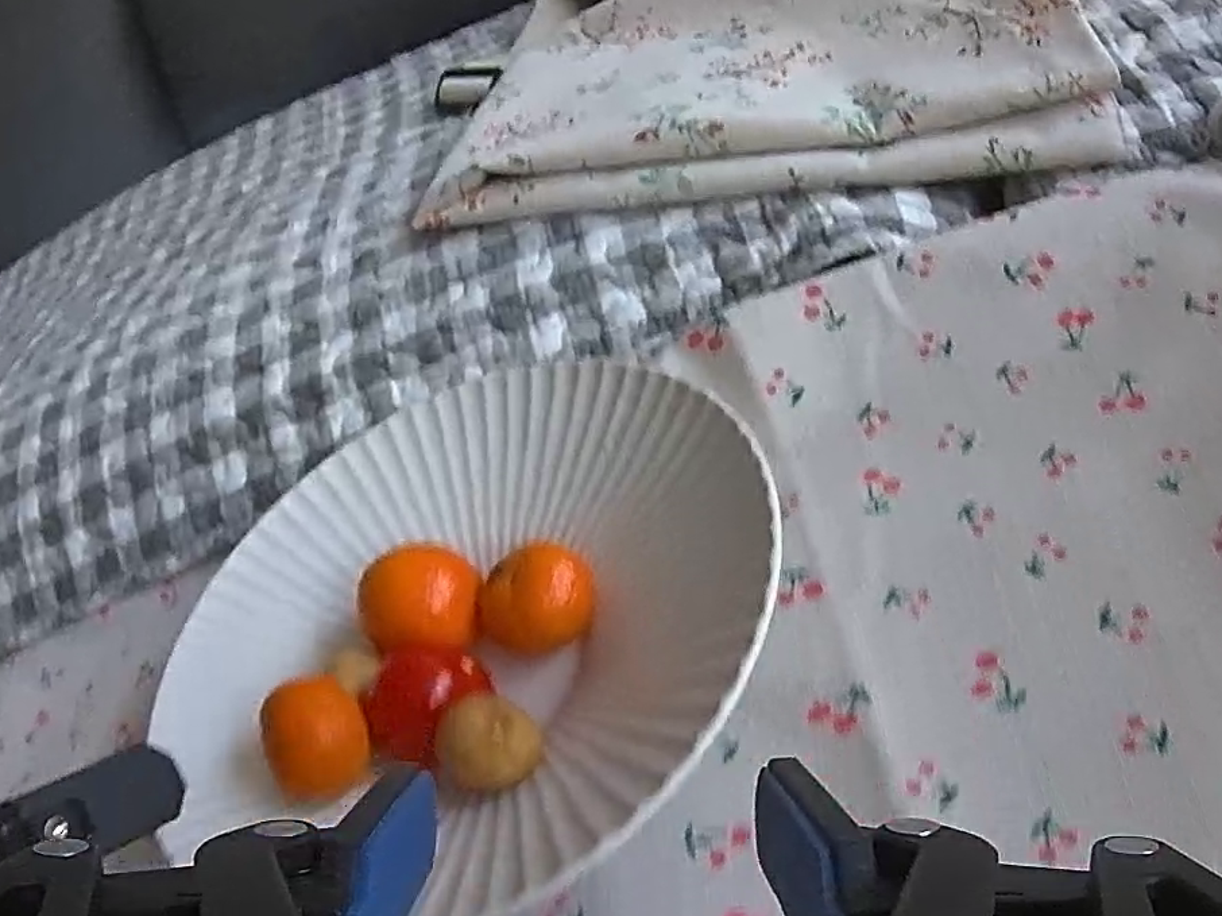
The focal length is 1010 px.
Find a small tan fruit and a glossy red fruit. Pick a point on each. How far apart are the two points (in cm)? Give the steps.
Small tan fruit: pixel (486, 738), depth: about 26.0 cm
Glossy red fruit: pixel (418, 683), depth: about 28.2 cm
Offset across the image: about 2.4 cm
Depth offset = 28.2 - 26.0 = 2.2 cm
Distance = sqrt(offset across the image^2 + depth offset^2) = sqrt(2.4^2 + 2.2^2) = 3.3 cm
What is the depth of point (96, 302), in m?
0.60
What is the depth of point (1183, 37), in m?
0.34
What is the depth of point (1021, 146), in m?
0.34
